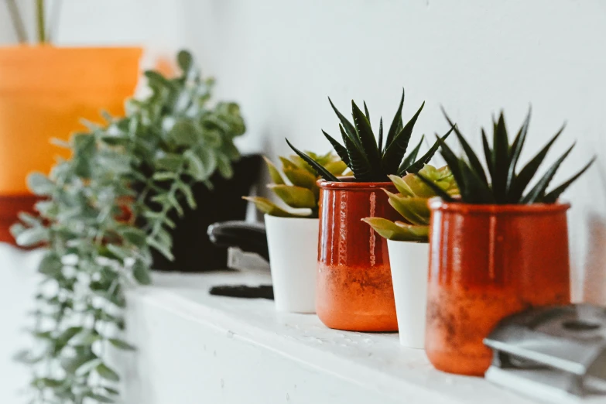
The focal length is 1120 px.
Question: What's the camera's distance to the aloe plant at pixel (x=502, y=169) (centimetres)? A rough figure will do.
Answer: 56 cm

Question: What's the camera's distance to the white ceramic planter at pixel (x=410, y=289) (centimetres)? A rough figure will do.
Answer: 61 cm

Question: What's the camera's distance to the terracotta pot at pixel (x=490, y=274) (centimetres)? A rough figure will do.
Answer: 54 cm

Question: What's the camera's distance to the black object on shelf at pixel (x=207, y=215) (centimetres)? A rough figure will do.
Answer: 91 cm

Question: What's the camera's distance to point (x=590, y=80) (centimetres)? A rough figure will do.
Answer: 60 cm

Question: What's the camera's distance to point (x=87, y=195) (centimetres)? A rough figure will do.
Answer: 93 cm

